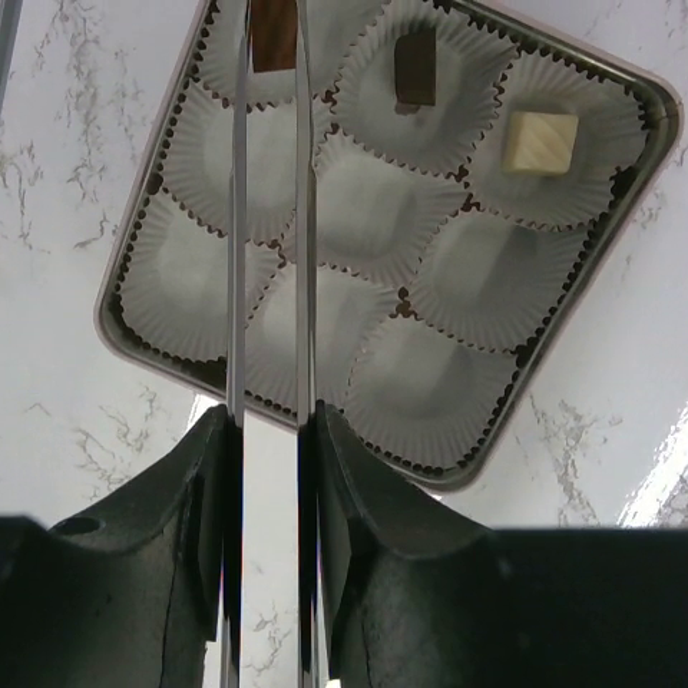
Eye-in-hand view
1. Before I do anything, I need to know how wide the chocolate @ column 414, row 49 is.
0.6 in.
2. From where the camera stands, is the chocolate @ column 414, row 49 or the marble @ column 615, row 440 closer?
The chocolate.
